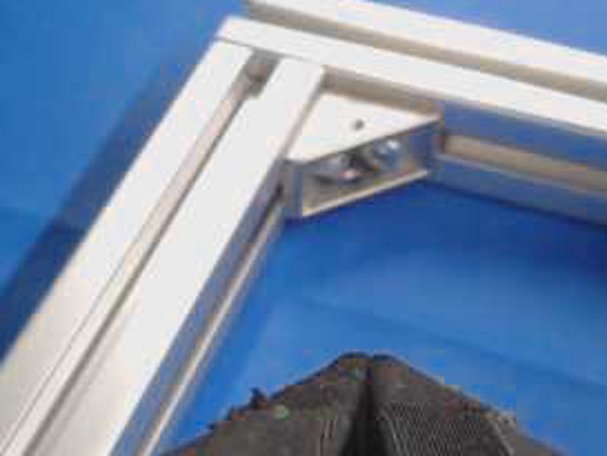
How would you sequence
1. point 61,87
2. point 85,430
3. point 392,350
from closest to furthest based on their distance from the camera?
point 85,430 → point 392,350 → point 61,87

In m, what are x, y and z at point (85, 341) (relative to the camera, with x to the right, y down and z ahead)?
(-0.044, 0.023, 0.284)

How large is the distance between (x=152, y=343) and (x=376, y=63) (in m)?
0.105

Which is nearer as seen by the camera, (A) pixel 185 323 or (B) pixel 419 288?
(A) pixel 185 323

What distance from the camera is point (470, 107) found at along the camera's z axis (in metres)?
0.341

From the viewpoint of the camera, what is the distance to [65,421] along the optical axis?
0.895 feet

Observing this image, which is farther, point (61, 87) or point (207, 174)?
point (61, 87)

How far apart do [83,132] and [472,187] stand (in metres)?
0.100

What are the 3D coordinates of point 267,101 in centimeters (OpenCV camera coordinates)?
(-0.8, -3.0, 33.7)

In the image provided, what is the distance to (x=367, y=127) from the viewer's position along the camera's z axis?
342 mm

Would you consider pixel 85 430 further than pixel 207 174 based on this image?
No

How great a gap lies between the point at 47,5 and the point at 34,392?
0.543ft

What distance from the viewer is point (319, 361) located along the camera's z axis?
1.015 ft

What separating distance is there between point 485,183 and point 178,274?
3.60 inches

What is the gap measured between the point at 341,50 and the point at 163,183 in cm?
6.3

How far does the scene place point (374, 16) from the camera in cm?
36.2

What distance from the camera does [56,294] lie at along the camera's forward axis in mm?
290

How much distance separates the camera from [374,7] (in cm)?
36.5

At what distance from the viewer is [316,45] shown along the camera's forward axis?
13.97 inches

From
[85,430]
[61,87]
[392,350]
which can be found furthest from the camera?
[61,87]

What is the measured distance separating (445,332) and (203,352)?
5.6 cm

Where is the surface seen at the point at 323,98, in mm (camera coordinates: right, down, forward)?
(5, -32, 351)

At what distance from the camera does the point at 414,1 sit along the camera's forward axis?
1.349 ft
